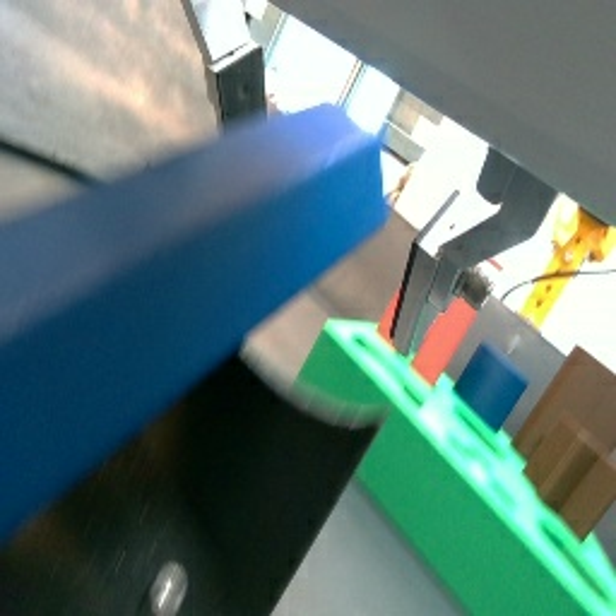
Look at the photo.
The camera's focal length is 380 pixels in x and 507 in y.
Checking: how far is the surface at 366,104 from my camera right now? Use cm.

231.3 cm

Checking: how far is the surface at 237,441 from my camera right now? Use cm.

12.7 cm

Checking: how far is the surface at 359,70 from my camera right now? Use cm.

232.6 cm

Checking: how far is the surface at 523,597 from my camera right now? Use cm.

20.3 cm

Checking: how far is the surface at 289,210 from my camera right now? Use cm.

10.7 cm

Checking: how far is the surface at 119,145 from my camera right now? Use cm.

33.9 cm

